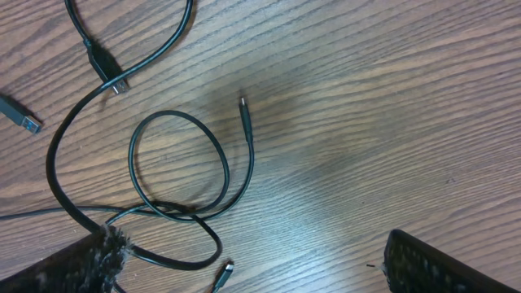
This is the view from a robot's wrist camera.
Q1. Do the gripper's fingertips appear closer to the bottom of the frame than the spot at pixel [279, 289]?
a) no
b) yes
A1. a

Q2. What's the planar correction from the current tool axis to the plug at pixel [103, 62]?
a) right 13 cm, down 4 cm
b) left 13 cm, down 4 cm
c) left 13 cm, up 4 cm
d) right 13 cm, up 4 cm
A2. c

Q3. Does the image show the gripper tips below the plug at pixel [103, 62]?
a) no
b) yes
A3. b

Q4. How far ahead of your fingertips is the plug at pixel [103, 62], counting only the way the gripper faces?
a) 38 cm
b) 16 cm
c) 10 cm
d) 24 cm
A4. b

